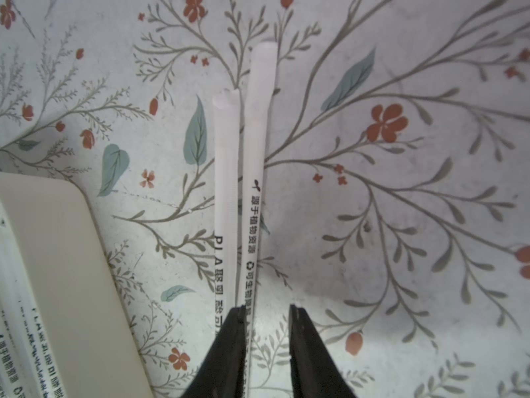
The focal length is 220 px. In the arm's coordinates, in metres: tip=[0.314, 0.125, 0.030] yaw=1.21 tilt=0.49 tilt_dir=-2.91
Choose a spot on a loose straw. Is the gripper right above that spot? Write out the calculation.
Loose straw: at (254, 206)
Spot straight below the gripper: (277, 300)
Gap right in the picture ~ -0.012 m
Gap up in the picture ~ 0.045 m
Picture right, in the arm's axes = (cos(yaw), sin(yaw)) = (cos(1.21), sin(1.21)) = (0.353, 0.936)
Picture up, in the arm's axes = (-sin(yaw), cos(yaw)) = (-0.936, 0.353)
Move = gap right * picture right + gap up * picture up = -0.012 * (0.353, 0.936) + 0.045 * (-0.936, 0.353) = (-0.046, 0.005) m
New position = tip + move = (0.314, 0.125) + (-0.046, 0.005) = (0.268, 0.130) m
Distance to move = sqrt((-0.046)**2 + 0.005**2) = 0.046 m
Lined up (within 0.02 m)? 0.046 >= 0.02, so no
